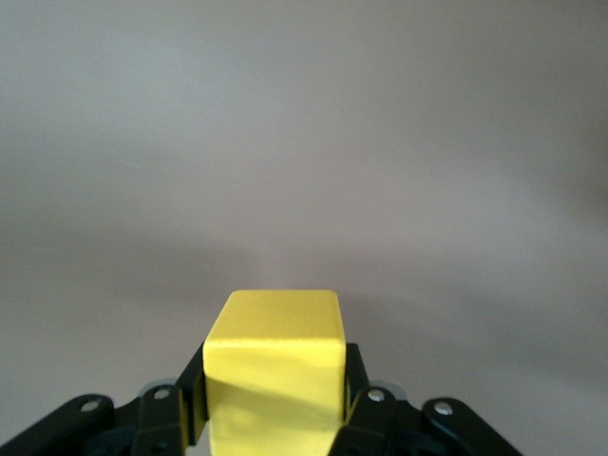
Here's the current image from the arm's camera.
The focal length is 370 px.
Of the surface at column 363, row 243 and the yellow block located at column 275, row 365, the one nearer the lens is the yellow block located at column 275, row 365.
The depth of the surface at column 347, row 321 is 28 cm.
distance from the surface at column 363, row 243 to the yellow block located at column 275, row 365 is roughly 15 cm
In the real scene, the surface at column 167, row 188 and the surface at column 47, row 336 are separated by 16 cm, point to point.
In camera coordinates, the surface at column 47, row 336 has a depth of 29 cm.
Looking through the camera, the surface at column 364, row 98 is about 25 cm away.
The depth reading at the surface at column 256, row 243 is 27 cm.
